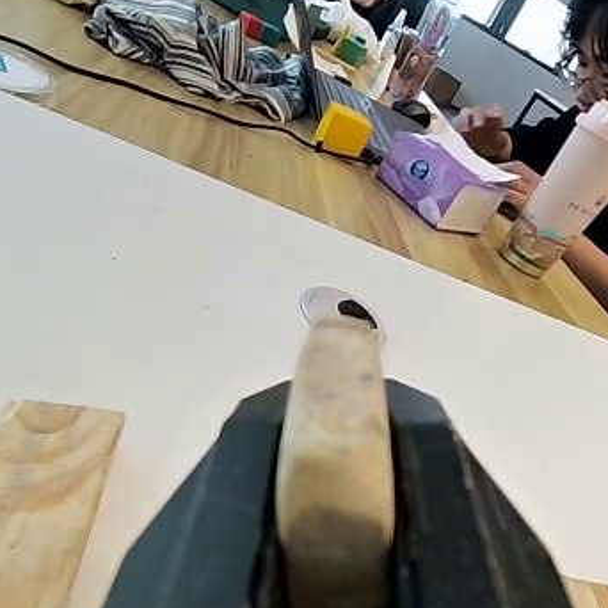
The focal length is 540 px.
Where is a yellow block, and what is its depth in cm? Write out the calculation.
Pixel: (345, 127)
Edges: (318, 123), (369, 139)
Size in the image = sqrt((369 - 318)^2 + (139 - 123)^2) = 53 px
True size: about 6.5 cm
Depth = focal length * true size / size in the image = 540 * 6.5 / 53 = 66.2 cm
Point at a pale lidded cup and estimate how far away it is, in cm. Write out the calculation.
Pixel: (576, 187)
Edges: (544, 174), (601, 209)
Size in the image = sqrt((601 - 544)^2 + (209 - 174)^2) = 67 px
True size: about 7.3 cm
Depth = focal length * true size / size in the image = 540 * 7.3 / 67 = 58.8 cm
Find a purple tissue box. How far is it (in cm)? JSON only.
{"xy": [438, 180], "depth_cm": 61.8}
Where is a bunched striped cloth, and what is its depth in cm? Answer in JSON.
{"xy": [194, 41], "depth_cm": 60.7}
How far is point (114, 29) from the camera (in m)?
0.577
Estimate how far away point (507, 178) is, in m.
0.640
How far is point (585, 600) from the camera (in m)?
0.216
